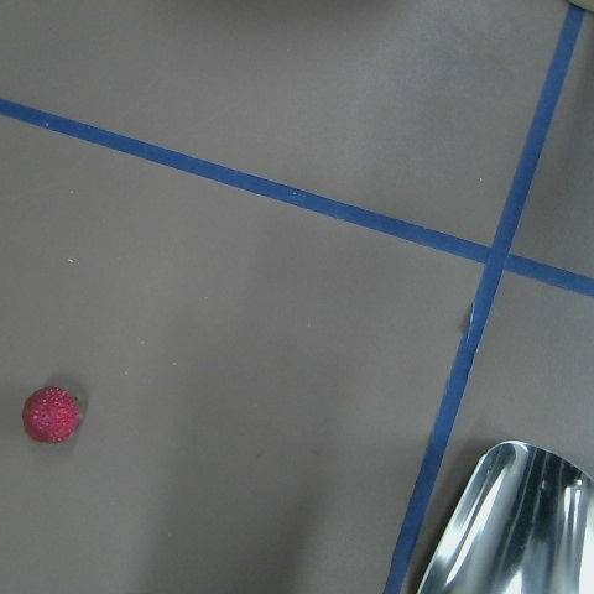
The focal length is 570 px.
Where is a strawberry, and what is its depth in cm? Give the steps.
Location: (52, 413)
Endpoints: (52, 386), (52, 443)
Span in pixels = 443 − 386 = 57 px
Actual span ≈ 3.2 cm
Distance from the camera = focal length × actual span / span in pixels = 570 × 3.2 / 57 = 32.0 cm
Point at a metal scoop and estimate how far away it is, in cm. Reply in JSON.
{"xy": [525, 520], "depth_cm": 30.3}
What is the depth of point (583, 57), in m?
0.334
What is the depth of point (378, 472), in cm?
32.2
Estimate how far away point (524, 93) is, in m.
0.335
